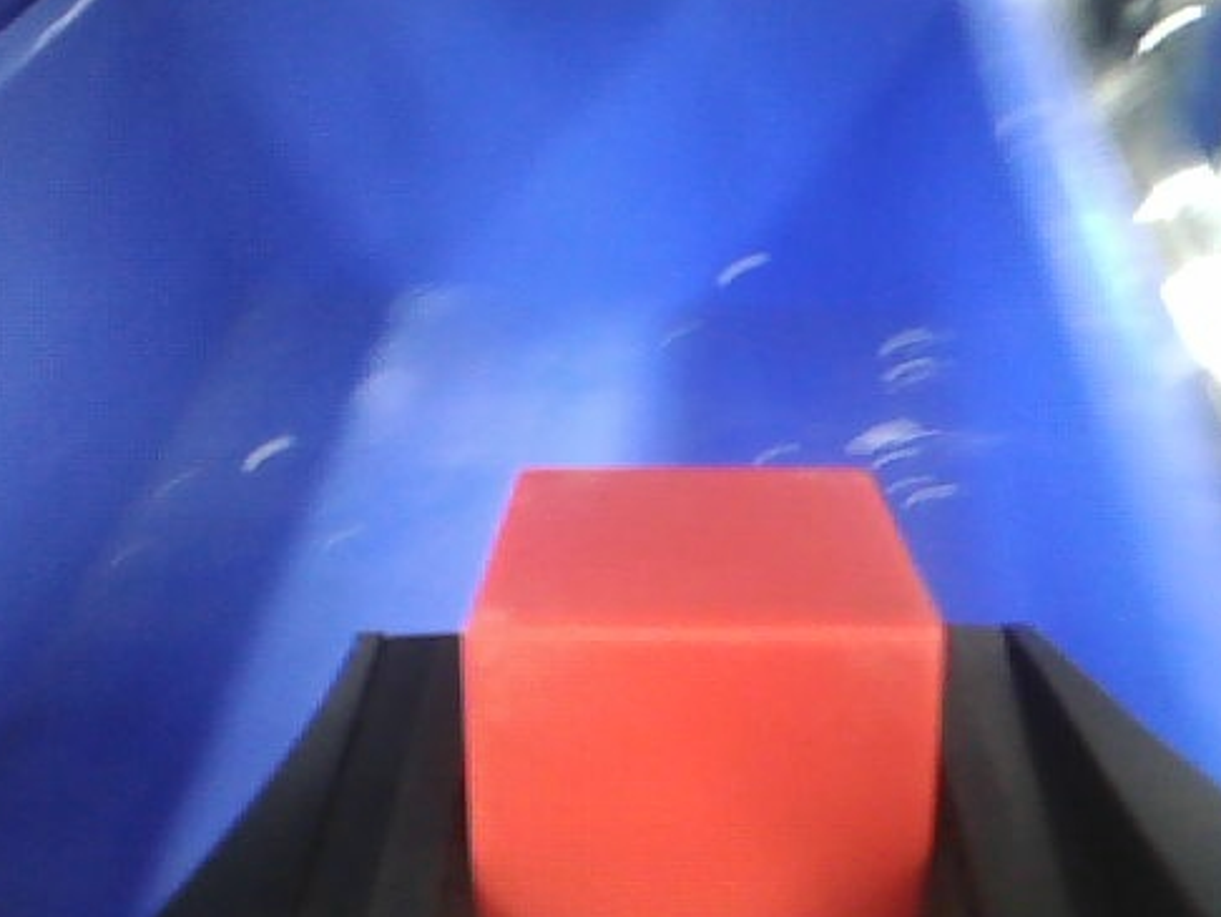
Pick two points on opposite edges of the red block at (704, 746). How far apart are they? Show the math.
True size ≈ 3.2 cm
Endpoints: (468, 746), (938, 746)
Apparent size = 938 - 468 = 470 px
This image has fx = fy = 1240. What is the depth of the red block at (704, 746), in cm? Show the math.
Depth = focal length * true size / apparent size = 1240 * 3.2 / 470 = 8.4 cm
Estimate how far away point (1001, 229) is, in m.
0.395
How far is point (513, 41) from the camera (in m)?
0.507
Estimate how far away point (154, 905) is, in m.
0.359
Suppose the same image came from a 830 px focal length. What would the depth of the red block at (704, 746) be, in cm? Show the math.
Depth = focal length * true size / apparent size = 830 * 3.2 / 470 = 5.7 cm
